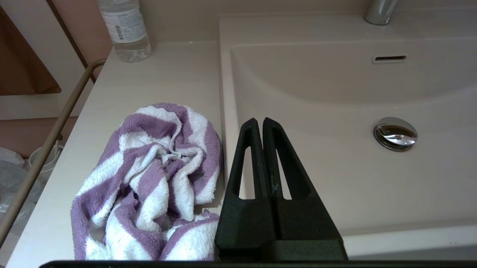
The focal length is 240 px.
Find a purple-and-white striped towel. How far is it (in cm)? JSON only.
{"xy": [151, 179], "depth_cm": 22.5}
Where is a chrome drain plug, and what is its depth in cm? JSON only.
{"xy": [395, 132], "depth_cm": 41.7}
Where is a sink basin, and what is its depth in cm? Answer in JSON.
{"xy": [305, 77], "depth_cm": 46.1}
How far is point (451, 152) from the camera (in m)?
0.394
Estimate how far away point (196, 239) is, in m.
0.192
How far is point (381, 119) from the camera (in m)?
0.439
